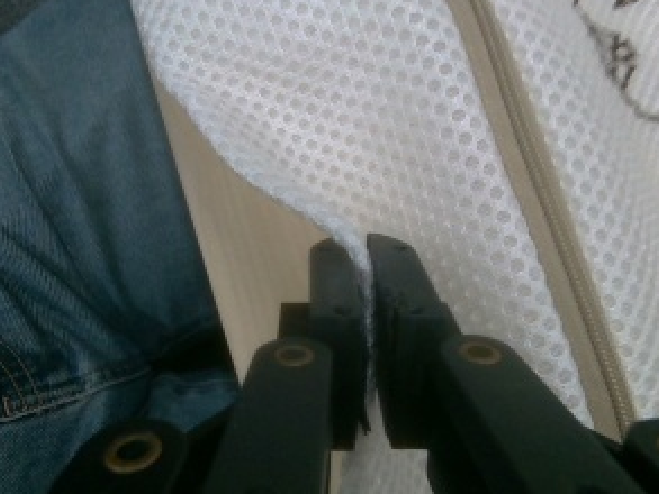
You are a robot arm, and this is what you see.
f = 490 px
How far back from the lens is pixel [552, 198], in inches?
Pixel [552, 198] sits about 4 in away.
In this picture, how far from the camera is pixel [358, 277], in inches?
Estimated at 4 in.
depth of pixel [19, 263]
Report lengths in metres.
Somewhere near 0.21 m.
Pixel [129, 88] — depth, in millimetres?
220 mm.
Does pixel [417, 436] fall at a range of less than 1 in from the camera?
Nope.
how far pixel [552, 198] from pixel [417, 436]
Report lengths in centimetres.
About 5 cm apart.
